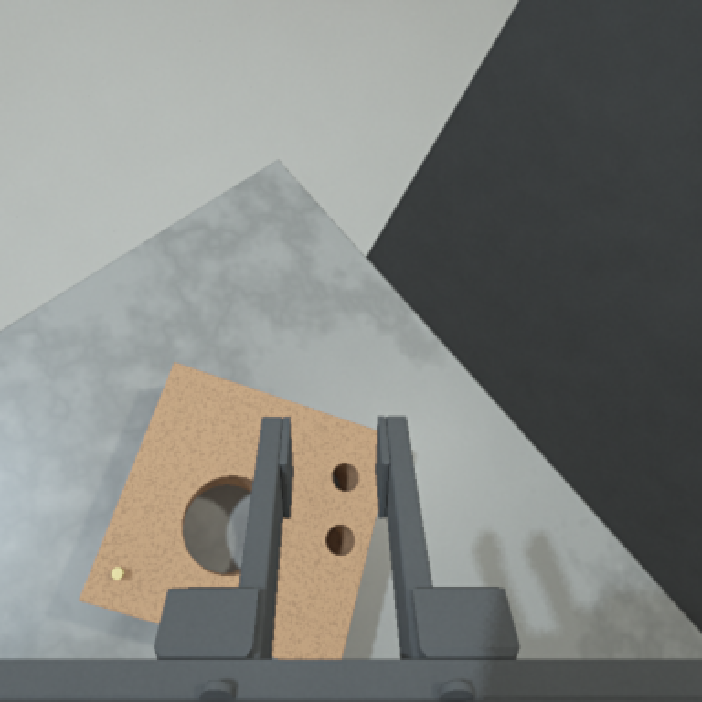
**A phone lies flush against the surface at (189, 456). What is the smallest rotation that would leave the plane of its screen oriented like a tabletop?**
0°

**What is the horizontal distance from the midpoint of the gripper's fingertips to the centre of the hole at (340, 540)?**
54 mm

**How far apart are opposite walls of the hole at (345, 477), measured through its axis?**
17 mm

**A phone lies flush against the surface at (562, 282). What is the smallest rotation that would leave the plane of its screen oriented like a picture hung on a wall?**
0°

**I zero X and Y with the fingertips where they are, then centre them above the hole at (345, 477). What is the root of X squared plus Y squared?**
57 mm

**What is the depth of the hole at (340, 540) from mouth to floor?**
32 mm

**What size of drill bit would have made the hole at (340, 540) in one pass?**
17 mm

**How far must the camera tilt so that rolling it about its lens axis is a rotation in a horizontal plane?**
23°

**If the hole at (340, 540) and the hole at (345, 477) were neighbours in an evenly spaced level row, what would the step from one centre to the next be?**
35 mm

